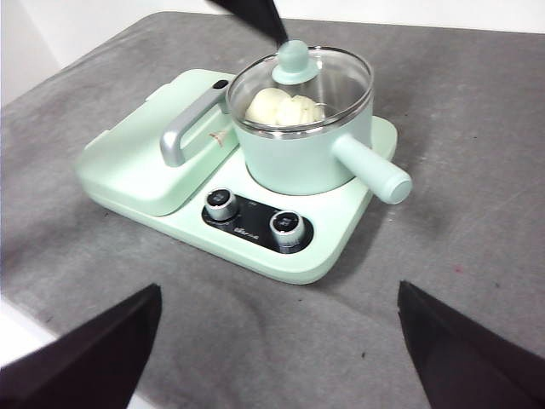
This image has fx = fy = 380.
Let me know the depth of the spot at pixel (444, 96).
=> Around 589 millimeters.
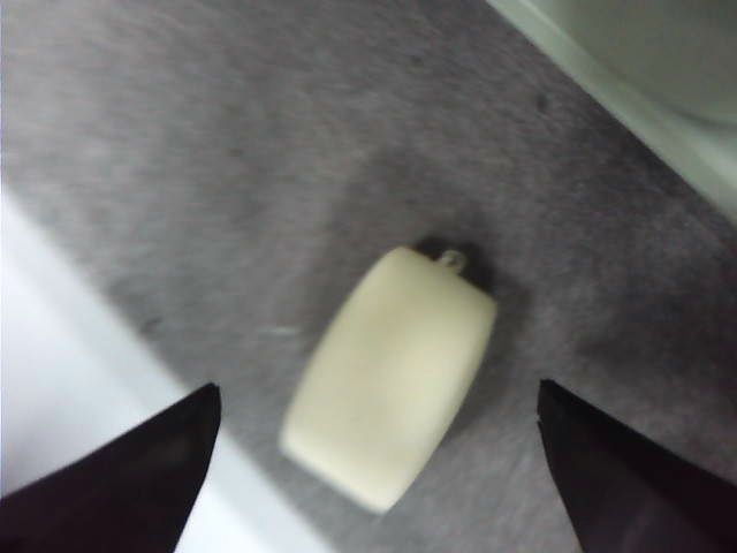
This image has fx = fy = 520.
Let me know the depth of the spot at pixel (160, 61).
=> Around 167 millimeters.
